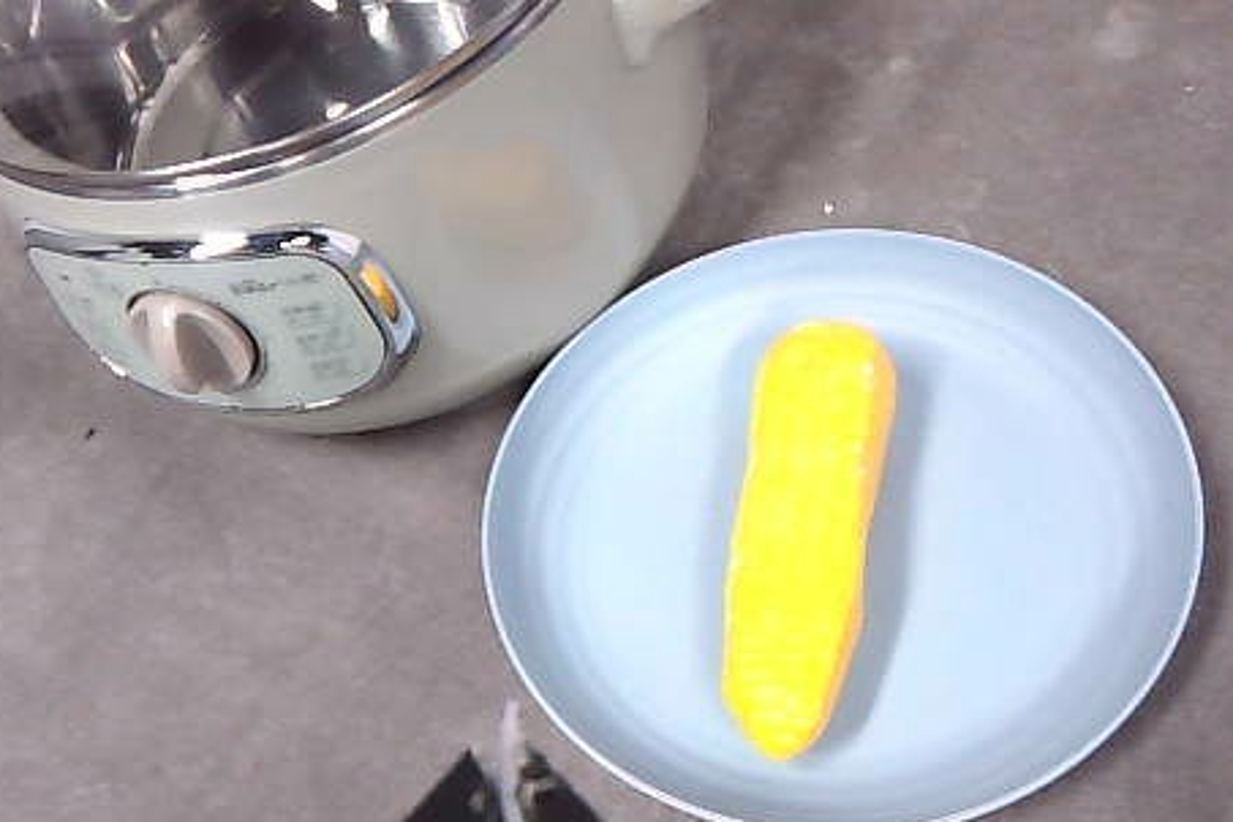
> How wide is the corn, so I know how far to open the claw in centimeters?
3.6 cm.
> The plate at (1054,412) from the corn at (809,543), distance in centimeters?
9.6 cm.
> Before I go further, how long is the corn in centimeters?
13.1 cm.
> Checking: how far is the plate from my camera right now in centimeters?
36.9 cm.
